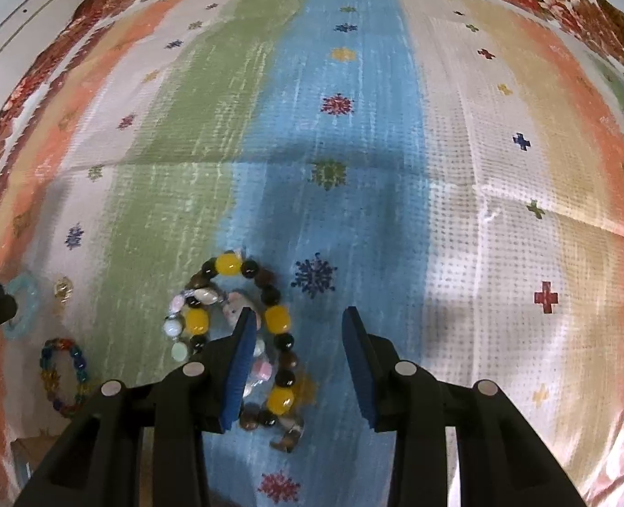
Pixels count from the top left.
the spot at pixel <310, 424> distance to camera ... 5 inches.
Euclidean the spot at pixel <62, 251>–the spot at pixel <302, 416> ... 9 inches.
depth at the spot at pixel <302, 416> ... 5 inches.
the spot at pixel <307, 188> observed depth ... 6 inches.
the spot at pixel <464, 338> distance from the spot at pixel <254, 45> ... 11 inches.
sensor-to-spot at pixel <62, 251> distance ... 6 inches.
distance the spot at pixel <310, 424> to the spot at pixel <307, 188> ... 5 inches.
